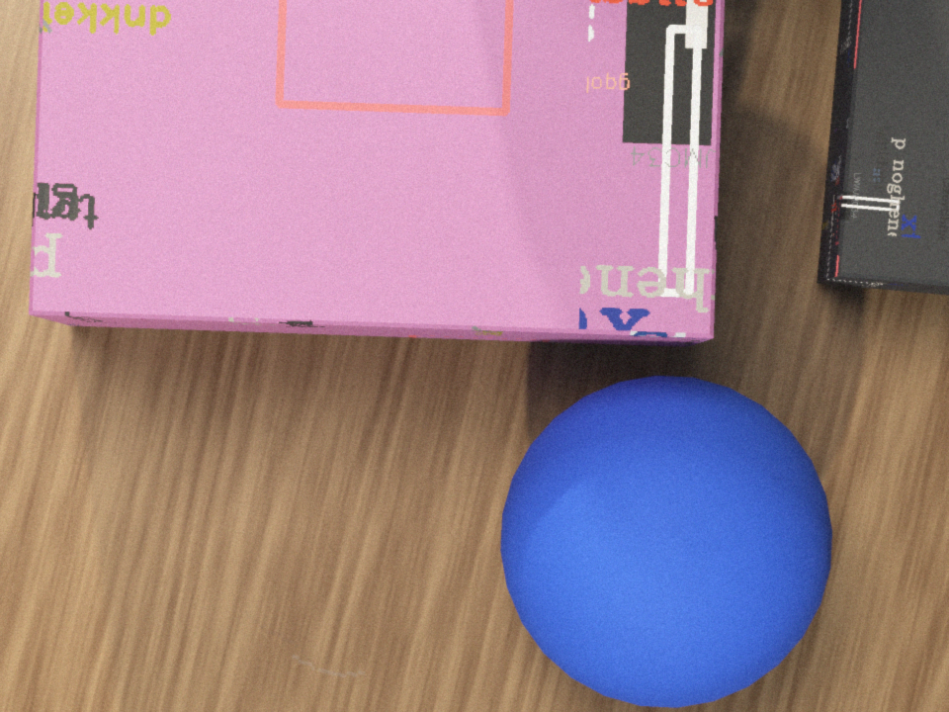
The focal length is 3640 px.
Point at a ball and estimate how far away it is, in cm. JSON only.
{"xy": [666, 541], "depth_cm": 69.8}
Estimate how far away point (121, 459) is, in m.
0.77
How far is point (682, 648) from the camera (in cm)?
70.5
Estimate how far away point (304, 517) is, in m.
0.77
